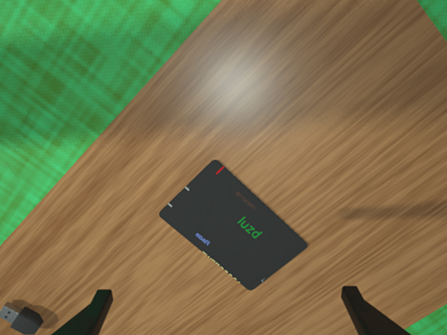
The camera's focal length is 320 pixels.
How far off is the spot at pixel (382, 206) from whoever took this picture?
20 cm

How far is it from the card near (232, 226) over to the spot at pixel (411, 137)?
12 cm

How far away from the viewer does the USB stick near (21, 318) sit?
23 cm

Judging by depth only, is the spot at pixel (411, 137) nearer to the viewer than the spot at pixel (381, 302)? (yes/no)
yes

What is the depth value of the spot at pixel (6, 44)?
18 cm

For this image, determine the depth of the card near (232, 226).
21 cm

